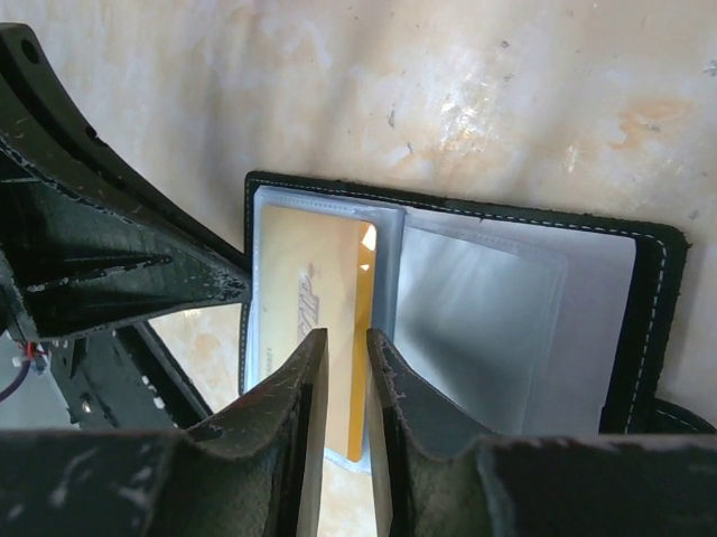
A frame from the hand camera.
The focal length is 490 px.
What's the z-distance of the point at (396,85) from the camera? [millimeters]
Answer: Around 151 millimeters.
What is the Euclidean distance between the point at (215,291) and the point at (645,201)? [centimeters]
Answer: Around 15.0 centimeters.
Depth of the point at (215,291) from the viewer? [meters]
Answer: Around 0.193 meters.
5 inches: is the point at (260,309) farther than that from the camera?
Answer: Yes.
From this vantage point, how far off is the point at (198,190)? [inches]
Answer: Around 9.1 inches.
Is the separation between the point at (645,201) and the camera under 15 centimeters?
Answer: Yes.
